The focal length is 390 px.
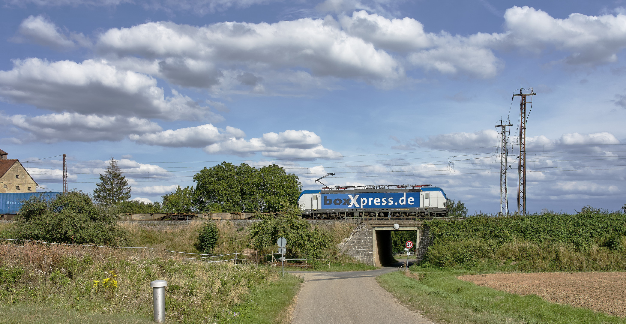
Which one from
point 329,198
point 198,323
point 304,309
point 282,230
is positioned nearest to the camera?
point 198,323

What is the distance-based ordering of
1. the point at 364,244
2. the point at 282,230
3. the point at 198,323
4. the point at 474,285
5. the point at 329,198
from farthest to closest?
the point at 329,198 → the point at 364,244 → the point at 282,230 → the point at 474,285 → the point at 198,323

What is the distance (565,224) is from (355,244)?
18.3 m

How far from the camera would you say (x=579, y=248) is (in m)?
26.6

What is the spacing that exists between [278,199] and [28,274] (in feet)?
189

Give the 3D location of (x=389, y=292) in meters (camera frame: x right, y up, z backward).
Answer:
(3.56, -6.09, -18.28)

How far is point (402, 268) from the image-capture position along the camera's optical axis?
1321 inches

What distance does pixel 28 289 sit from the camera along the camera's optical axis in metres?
8.98

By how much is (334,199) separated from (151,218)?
23.1m

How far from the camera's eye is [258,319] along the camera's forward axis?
1103 cm

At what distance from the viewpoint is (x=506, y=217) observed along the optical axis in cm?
3259

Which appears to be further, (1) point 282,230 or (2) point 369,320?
(1) point 282,230

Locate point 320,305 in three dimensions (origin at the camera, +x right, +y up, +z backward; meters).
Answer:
(0.29, -5.38, -14.71)

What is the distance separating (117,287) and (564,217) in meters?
32.2

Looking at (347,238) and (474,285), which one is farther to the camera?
(347,238)

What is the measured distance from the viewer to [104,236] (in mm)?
29391

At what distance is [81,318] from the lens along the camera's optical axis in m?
6.94

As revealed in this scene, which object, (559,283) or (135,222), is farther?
(135,222)

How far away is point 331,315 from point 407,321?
2.52 meters

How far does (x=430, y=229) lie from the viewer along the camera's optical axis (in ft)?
114

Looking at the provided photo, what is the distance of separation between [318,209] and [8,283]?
135 ft

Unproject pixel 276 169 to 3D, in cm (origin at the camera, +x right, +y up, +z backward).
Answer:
(-647, -126, -6975)

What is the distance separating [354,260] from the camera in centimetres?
3888
